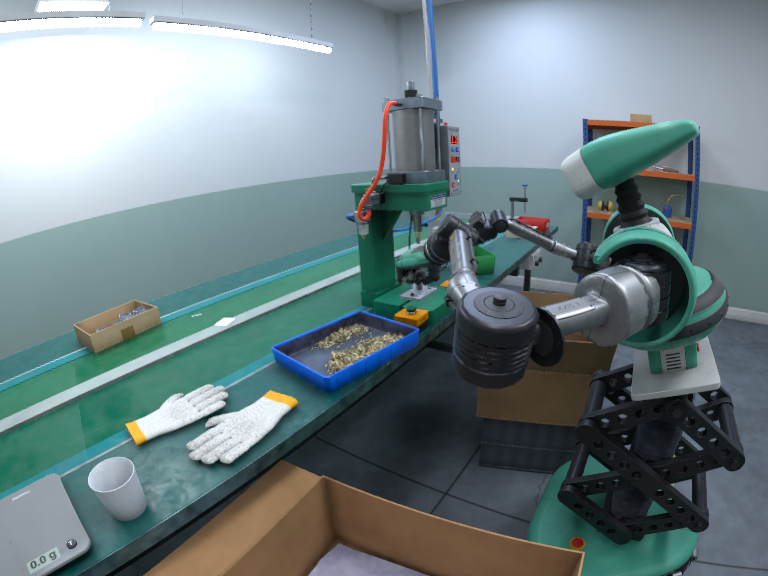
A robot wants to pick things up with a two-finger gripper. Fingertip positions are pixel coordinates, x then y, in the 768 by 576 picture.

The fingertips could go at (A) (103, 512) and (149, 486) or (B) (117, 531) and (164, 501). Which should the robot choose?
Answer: A

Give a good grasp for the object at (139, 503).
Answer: [[102, 511], [148, 487]]

